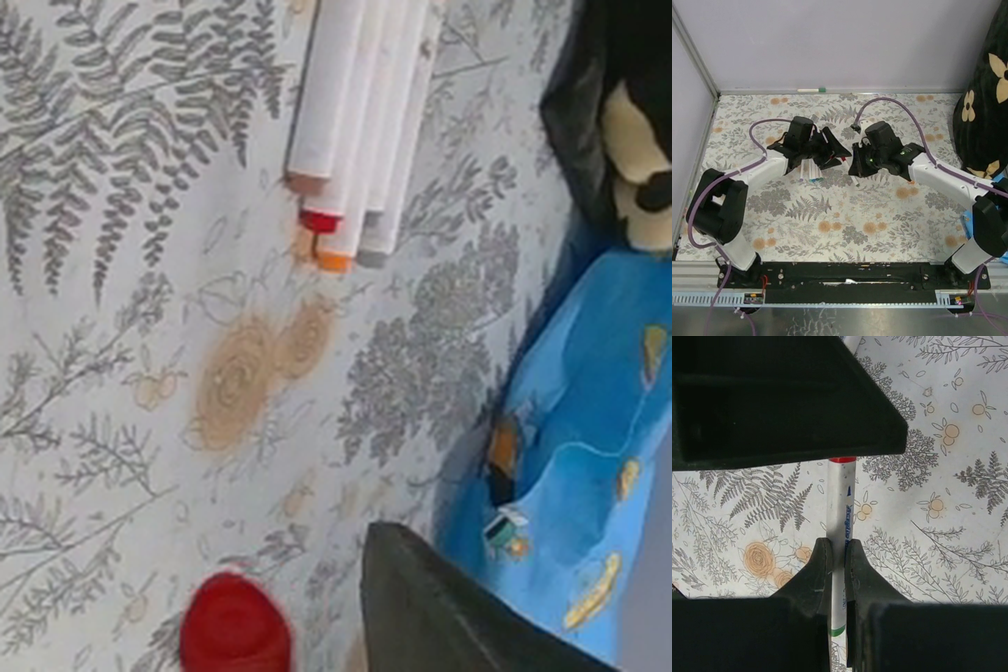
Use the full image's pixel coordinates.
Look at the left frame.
<question>For this image, determine the depth of the spot at pixel (615, 646).
Options: 1552 millimetres | 812 millimetres</question>
<answer>812 millimetres</answer>
<question>What's farther from the viewpoint: the spot at pixel (657, 203) or the spot at pixel (493, 114)?
Options: the spot at pixel (657, 203) | the spot at pixel (493, 114)</question>
<answer>the spot at pixel (657, 203)</answer>
<question>For this image, determine the depth of the spot at pixel (482, 363).
Options: 569 millimetres | 1050 millimetres</question>
<answer>569 millimetres</answer>
<question>If I'm looking through this camera, how far away is the spot at pixel (584, 37)?
Options: 234 millimetres | 154 millimetres | 355 millimetres | 539 millimetres</question>
<answer>539 millimetres</answer>
<question>700 millimetres: is the spot at pixel (394, 457) farther than that from the camera?
Options: Yes | No</question>
<answer>No</answer>
